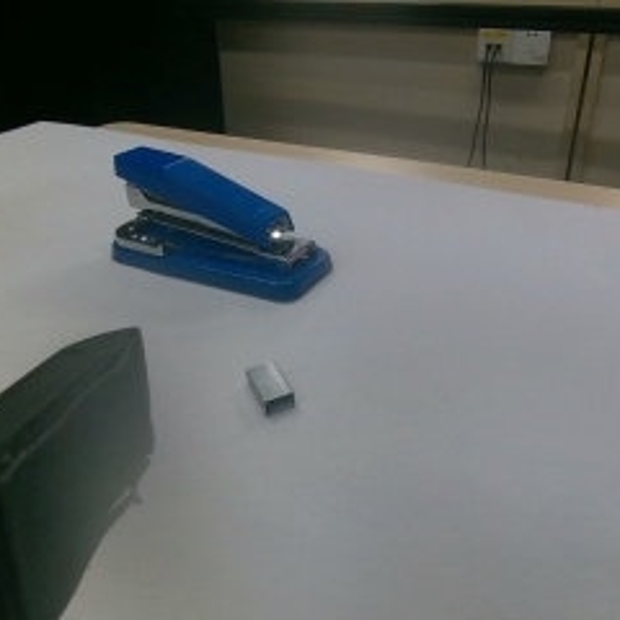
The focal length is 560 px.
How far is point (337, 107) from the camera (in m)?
1.600
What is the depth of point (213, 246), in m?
0.315
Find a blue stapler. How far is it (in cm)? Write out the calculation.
Position in the image: (207, 236)
Opposite edges: (132, 204), (325, 253)
Size in pixels = √((325 − 132)² + (253 − 204)²) = 199 px
Physical size ≈ 12.3 cm
Distance = focal length × physical size ÷ size in pixels = 560 × 12.3 ÷ 199 = 34.6 cm
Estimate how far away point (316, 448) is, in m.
0.210
